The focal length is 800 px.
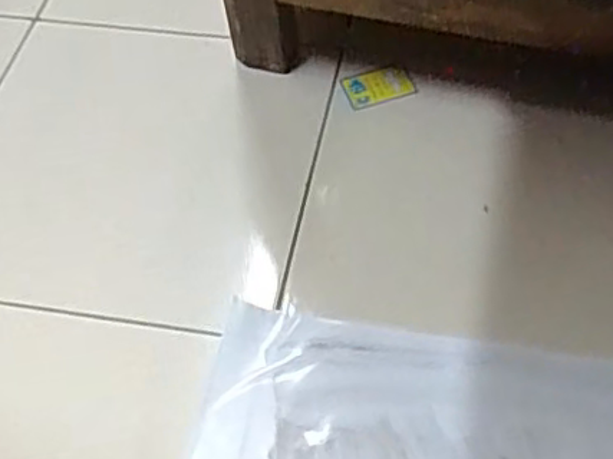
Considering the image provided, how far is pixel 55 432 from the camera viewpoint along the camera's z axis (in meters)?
0.547

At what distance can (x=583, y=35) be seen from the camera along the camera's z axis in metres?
0.599

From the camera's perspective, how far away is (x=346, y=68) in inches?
28.24

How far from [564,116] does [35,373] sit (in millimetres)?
463

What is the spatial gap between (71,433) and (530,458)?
0.994ft

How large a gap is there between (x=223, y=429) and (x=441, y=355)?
15.6 centimetres

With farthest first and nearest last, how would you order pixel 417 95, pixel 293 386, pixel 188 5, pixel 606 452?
pixel 188 5 → pixel 417 95 → pixel 293 386 → pixel 606 452

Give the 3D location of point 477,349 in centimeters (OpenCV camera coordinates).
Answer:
(11.7, 8.2, 54.6)

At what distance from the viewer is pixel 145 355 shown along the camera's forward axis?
57.2 cm

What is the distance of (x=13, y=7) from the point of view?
806 mm

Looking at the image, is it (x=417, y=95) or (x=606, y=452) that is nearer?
(x=606, y=452)

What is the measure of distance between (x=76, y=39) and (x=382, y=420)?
19.03 inches

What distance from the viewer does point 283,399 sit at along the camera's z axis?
54.2 centimetres

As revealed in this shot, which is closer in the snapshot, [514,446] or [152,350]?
[514,446]

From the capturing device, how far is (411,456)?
514 millimetres

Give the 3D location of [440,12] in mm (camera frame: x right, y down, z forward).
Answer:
(102, -167, 610)

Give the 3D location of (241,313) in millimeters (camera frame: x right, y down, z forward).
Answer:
(-47, 61, 580)

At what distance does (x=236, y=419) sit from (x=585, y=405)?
22.9 cm

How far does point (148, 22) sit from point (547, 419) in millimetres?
517

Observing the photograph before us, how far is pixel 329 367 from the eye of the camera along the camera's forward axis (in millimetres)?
553

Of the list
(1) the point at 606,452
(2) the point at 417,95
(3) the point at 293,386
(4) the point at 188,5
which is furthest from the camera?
(4) the point at 188,5

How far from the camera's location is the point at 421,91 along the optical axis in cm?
69.6
